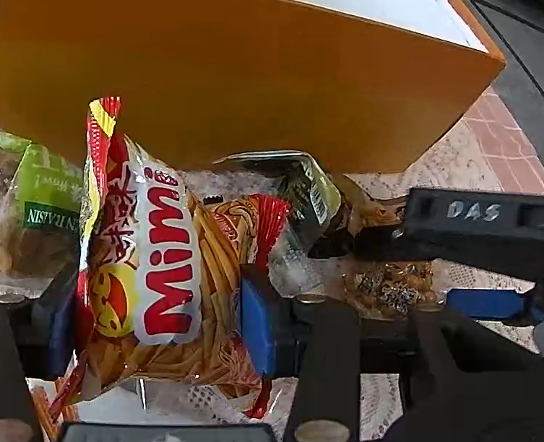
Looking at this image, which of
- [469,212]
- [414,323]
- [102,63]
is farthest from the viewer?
[469,212]

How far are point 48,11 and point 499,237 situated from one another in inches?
7.59

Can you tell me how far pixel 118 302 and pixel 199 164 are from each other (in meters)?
0.170

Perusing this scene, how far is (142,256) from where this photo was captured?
0.409ft

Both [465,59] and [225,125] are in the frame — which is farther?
[465,59]

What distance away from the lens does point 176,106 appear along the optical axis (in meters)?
0.234

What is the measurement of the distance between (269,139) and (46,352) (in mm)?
207

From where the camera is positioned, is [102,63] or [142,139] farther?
[142,139]

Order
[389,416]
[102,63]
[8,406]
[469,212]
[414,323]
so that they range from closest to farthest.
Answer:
[8,406] → [414,323] → [102,63] → [469,212] → [389,416]

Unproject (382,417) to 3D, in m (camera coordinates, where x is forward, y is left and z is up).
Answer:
(0.268, -0.061, -0.104)

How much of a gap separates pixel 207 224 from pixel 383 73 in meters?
0.161

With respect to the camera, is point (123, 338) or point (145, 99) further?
point (145, 99)

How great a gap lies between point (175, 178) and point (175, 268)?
27 millimetres

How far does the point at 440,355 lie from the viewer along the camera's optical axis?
0.087 m

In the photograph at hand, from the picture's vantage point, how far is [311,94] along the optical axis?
0.261 meters

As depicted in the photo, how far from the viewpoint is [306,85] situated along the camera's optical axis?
0.253 meters

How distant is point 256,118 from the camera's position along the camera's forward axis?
0.862 feet

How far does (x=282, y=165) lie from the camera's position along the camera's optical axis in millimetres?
305

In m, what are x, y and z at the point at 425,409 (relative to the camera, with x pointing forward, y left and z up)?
(0.070, -0.022, -0.026)

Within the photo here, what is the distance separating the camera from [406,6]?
37.2cm

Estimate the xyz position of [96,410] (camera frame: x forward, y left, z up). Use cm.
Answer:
(19.2, 6.4, -7.5)

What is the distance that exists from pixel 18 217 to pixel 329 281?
0.562 feet

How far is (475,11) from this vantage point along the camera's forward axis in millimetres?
2149
